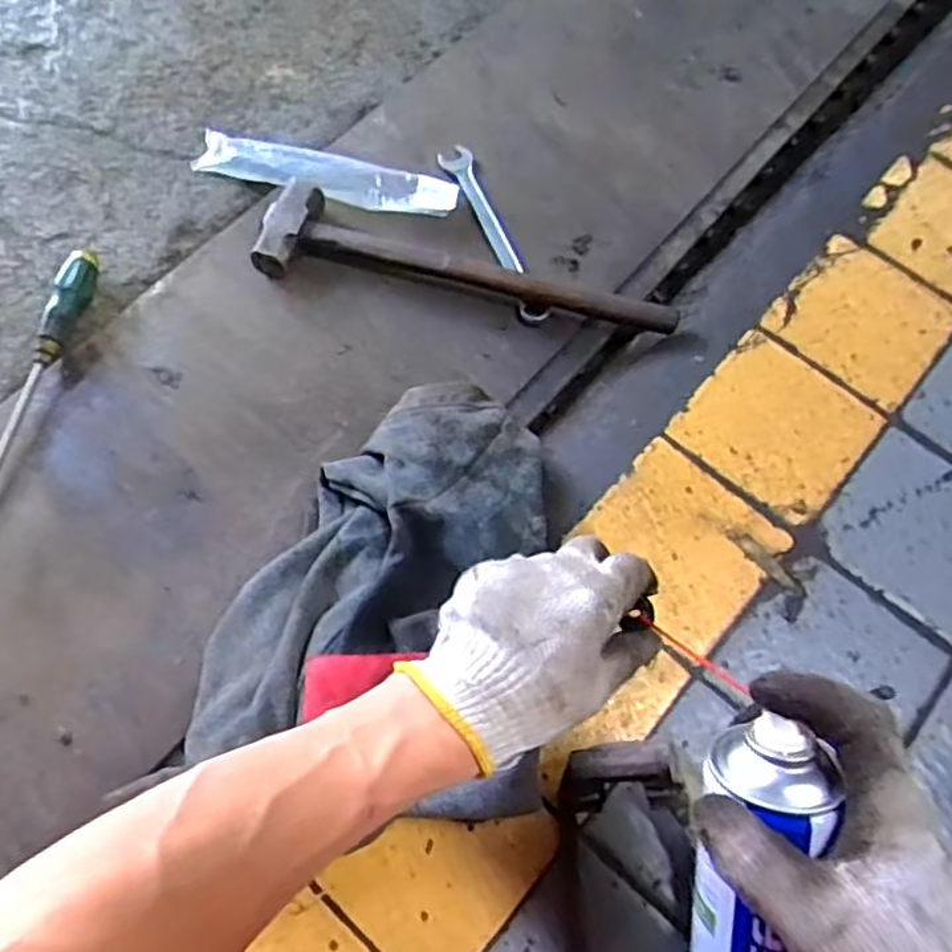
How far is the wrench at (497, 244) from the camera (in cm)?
81.9
